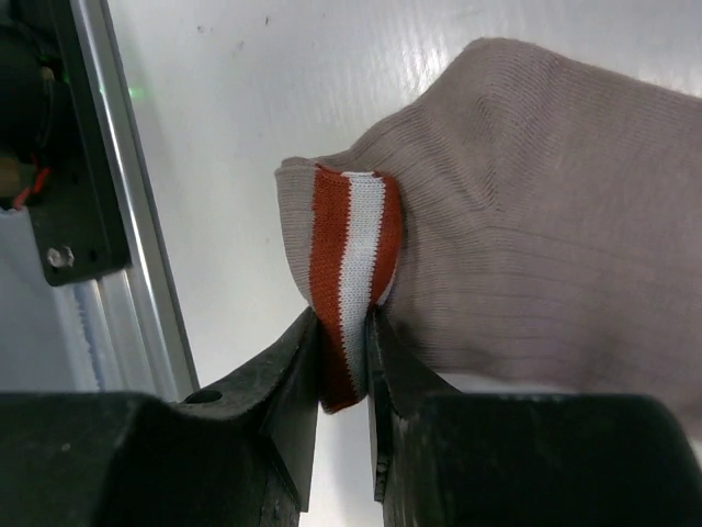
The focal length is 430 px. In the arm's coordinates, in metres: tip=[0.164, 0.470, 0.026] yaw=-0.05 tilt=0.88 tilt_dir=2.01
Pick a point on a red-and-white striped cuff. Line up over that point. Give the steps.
Red-and-white striped cuff: pixel (352, 275)
Where the gripper would land: (362, 307)
Gap right in the picture ≈ 0.010 m, ignoring height (the point only appears left of the landing spot because of the viewpoint)
Gap up in the picture ≈ 0.017 m
Picture right, in the arm's axes = (cos(yaw), sin(yaw)) = (cos(-0.05), sin(-0.05)) = (0.999, -0.050)
Picture up, in the arm's axes = (-sin(yaw), cos(yaw)) = (0.050, 0.999)
Move = gap right * picture right + gap up * picture up = 0.010 * (0.999, -0.050) + 0.017 * (0.050, 0.999) = (0.011, 0.016) m
Target = tip + move = (0.164, 0.470) + (0.011, 0.016) = (0.175, 0.486) m
Length of the move = sqrt(0.011^2 + 0.016^2) = 0.019 m
Lined up before moving (within 0.02 m)? 0.019 < 0.02, so yes
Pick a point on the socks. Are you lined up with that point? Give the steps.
Socks: pixel (548, 219)
Where the gripper would land: (362, 307)
Gap right in the picture ≈ 0.062 m
Gap up in the picture ≈ 0.033 m
Picture right, in the arm's axes = (cos(yaw), sin(yaw)) = (cos(-0.05), sin(-0.05)) = (0.999, -0.050)
Picture up, in the arm's axes = (-sin(yaw), cos(yaw)) = (0.050, 0.999)
Move = gap right * picture right + gap up * picture up = 0.062 * (0.999, -0.050) + 0.033 * (0.050, 0.999) = (0.064, 0.030) m
Target = tip + move = (0.164, 0.470) + (0.064, 0.030) = (0.228, 0.500) m
Length of the move = sqrt(0.064^2 + 0.030^2) = 0.071 m
Lined up (within 0.02 m)? 0.071 >= 0.02, so no
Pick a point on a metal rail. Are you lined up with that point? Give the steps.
Metal rail: pixel (132, 219)
Where the gripper would land: (362, 307)
Gap right in the picture ≈ -0.131 m
Gap up in the picture ≈ 0.031 m
Picture right, in the arm's axes = (cos(yaw), sin(yaw)) = (cos(-0.05), sin(-0.05)) = (0.999, -0.050)
Picture up, in the arm's axes = (-sin(yaw), cos(yaw)) = (0.050, 0.999)
Move = gap right * picture right + gap up * picture up = -0.131 * (0.999, -0.050) + 0.031 * (0.050, 0.999) = (-0.129, 0.038) m
Target = tip + move = (0.164, 0.470) + (-0.129, 0.038) = (0.035, 0.508) m
Length of the move = sqrt((-0.129)^2 + 0.038^2) = 0.134 m
Lined up (within 0.02 m)? 0.134 >= 0.02, so no
